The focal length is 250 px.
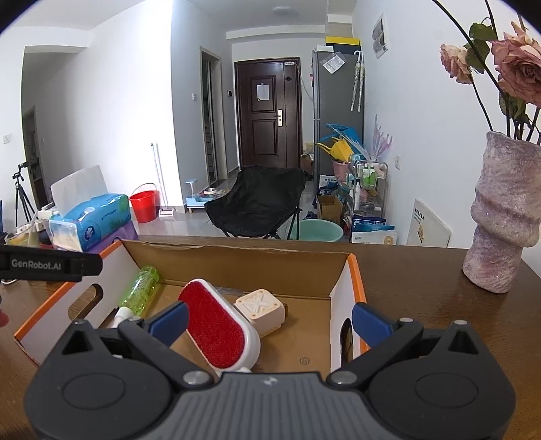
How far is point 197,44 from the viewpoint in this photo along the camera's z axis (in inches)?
94.41

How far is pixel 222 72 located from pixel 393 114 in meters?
3.087

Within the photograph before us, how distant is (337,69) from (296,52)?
6.194ft

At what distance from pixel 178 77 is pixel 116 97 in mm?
779

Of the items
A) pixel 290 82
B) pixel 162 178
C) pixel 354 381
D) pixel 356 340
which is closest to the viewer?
pixel 354 381

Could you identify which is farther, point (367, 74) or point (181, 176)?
point (181, 176)

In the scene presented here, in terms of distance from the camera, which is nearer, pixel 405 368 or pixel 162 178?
pixel 405 368

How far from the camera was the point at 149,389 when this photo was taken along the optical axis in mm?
47

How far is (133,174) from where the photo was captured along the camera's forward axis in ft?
8.435

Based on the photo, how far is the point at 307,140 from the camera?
164.58 inches

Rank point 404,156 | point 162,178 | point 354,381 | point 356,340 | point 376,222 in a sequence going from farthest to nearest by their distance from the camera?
point 162,178, point 376,222, point 404,156, point 356,340, point 354,381

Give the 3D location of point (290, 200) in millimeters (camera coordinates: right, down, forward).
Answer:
(111, -260, 1479)

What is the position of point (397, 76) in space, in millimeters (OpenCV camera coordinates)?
(845, -1132, 1260)

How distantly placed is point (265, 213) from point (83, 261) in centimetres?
138.6

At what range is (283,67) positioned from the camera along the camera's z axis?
3.594 metres

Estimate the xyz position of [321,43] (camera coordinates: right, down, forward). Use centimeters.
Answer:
(83.9, -341.5, 322.2)

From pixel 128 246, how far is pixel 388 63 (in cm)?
201.5

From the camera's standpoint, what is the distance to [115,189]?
2703 millimetres

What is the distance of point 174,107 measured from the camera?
7.347 feet

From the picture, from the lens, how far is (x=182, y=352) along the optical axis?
0.241 meters

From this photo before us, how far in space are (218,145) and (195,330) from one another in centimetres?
383.7

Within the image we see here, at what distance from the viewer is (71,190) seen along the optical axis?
31.2 cm
